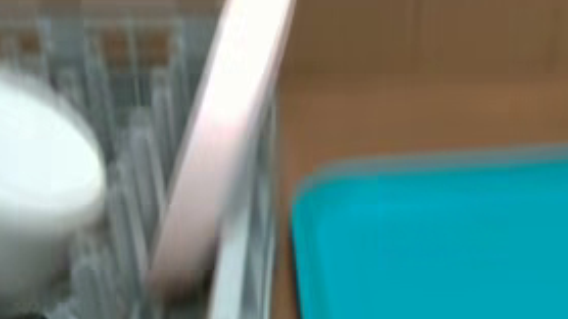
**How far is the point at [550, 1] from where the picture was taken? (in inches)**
23.4 in

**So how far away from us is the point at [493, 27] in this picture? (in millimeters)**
607 mm

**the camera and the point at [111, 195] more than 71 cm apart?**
no

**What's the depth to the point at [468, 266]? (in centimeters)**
38.9 cm

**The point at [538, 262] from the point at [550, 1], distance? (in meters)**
0.312 m

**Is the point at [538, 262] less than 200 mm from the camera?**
no

